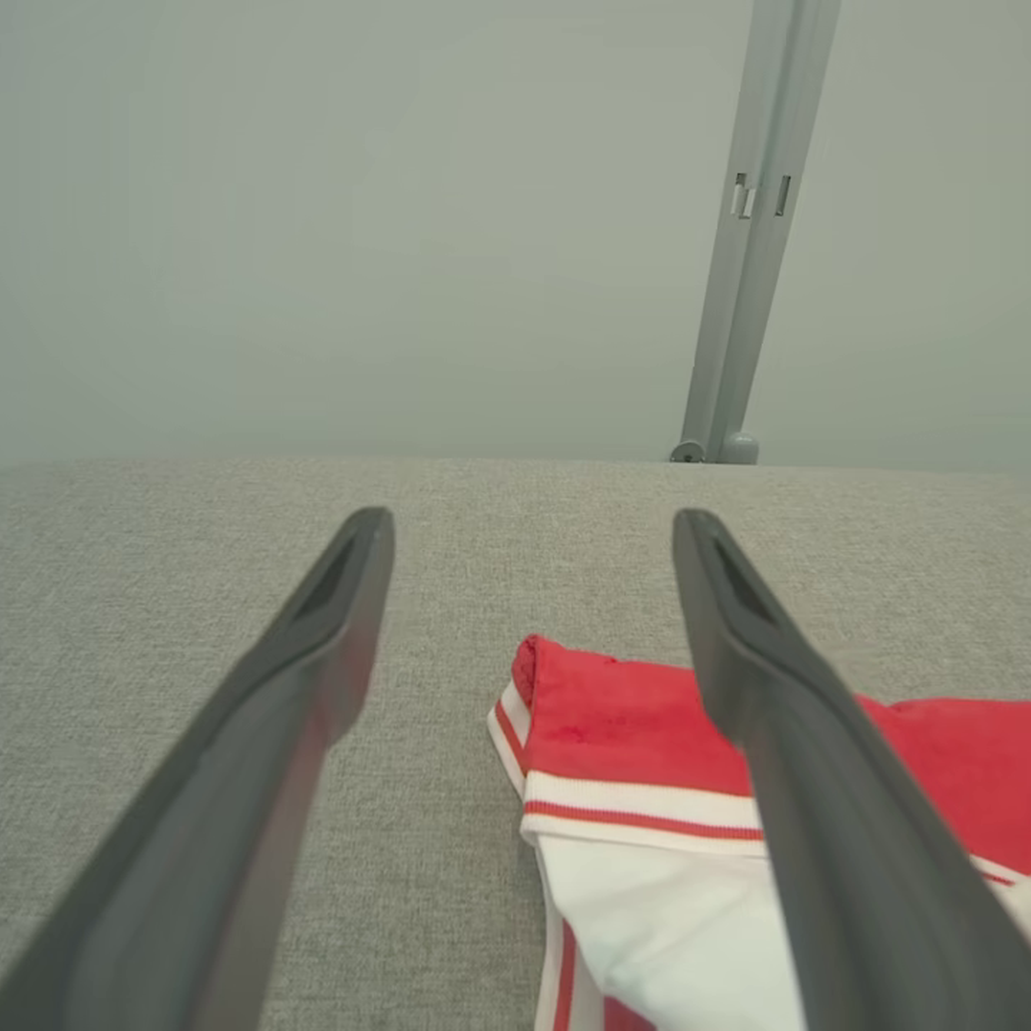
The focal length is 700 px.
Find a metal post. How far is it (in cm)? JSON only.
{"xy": [755, 231], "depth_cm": 65.1}
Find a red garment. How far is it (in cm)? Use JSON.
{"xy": [1027, 775], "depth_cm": 20.5}
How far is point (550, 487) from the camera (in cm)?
39.6
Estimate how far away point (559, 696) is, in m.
0.21
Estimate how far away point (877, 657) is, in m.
0.28
